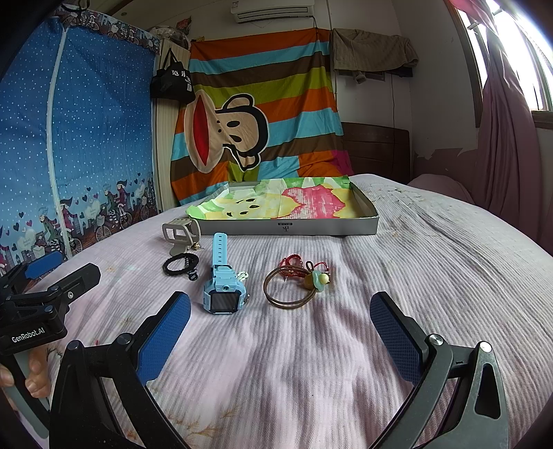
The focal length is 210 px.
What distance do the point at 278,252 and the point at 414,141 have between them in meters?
1.84

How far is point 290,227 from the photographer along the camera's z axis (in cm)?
35.2

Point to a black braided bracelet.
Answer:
(180, 265)

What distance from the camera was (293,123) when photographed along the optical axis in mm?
1470

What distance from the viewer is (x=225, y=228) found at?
365mm

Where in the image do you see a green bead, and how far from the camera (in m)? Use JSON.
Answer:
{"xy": [317, 281], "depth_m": 0.223}

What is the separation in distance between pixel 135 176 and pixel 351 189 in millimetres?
1100

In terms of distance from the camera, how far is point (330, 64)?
1375mm

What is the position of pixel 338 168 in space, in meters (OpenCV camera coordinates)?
(0.421, -0.451, 1.393)

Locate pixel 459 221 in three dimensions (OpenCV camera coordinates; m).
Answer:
(0.328, -0.021, 0.280)

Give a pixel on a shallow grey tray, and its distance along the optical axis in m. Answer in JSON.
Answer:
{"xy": [286, 226], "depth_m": 0.351}

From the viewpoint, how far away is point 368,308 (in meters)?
0.19

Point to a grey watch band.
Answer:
(181, 233)

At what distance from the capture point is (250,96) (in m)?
1.48

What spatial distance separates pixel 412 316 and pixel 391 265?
0.08m

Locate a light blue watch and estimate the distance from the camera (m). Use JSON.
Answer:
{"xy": [223, 286], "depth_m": 0.194}

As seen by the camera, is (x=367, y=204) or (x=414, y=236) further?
(x=367, y=204)

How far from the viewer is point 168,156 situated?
133.8 cm

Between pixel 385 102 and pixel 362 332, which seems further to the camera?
pixel 385 102

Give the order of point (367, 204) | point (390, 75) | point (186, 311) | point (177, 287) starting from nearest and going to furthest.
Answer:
point (186, 311)
point (177, 287)
point (367, 204)
point (390, 75)

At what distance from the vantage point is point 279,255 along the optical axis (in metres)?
0.29

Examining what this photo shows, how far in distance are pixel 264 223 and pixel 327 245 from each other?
4.28 inches
